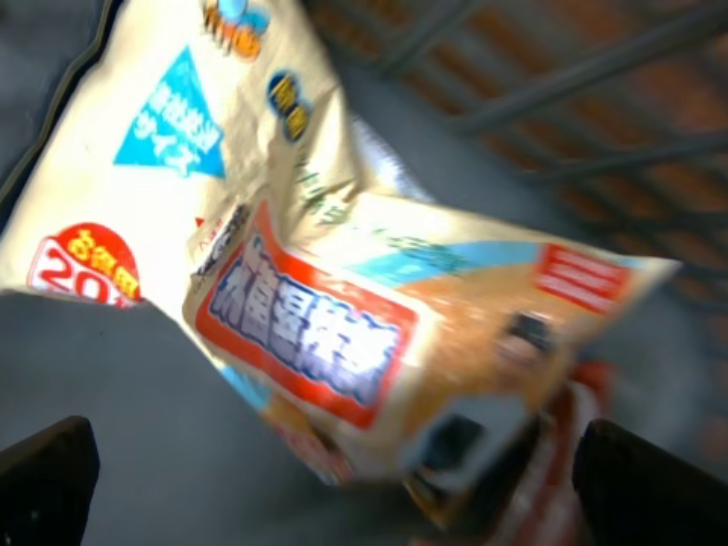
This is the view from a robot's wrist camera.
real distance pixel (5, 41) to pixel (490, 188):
7.6 in
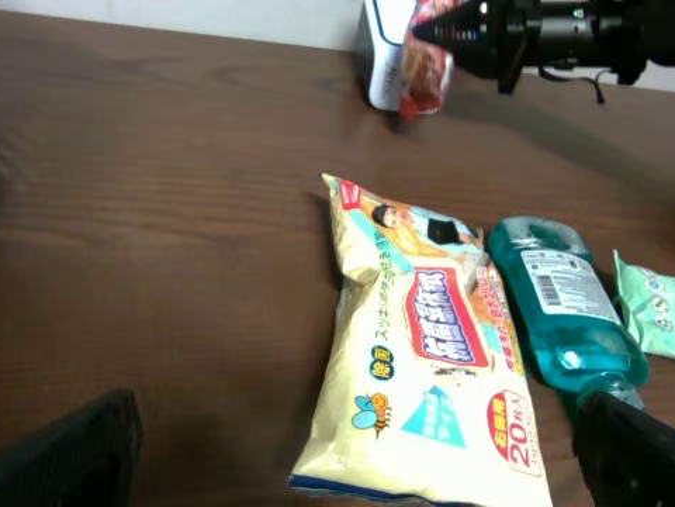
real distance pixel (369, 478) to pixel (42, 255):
8.9 in
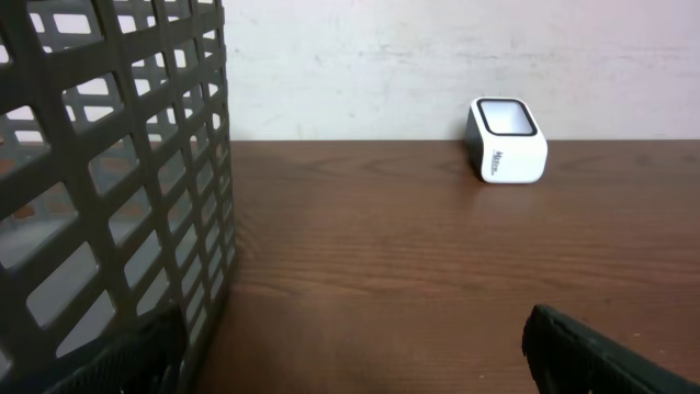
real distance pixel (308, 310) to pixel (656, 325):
11.5 in
